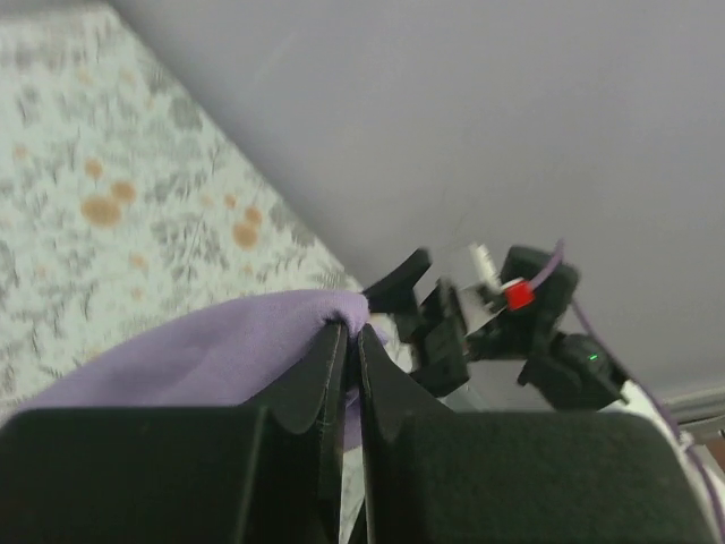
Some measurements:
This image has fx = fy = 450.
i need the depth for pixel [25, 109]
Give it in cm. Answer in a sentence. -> From the viewpoint of this photo, pixel [25, 109] is 47.4 centimetres away.
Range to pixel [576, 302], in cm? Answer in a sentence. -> The camera sees pixel [576, 302] at a depth of 66.7 centimetres.
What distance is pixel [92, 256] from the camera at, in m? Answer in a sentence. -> From the viewpoint of this photo, pixel [92, 256] is 0.459 metres away.
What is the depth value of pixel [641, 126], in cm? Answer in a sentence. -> The distance between the lens and pixel [641, 126] is 51.5 centimetres.
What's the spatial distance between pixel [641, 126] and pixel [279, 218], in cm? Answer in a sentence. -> A straight line from pixel [641, 126] to pixel [279, 218] would be 48.6 centimetres long.
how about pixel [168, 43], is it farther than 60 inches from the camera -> Nope
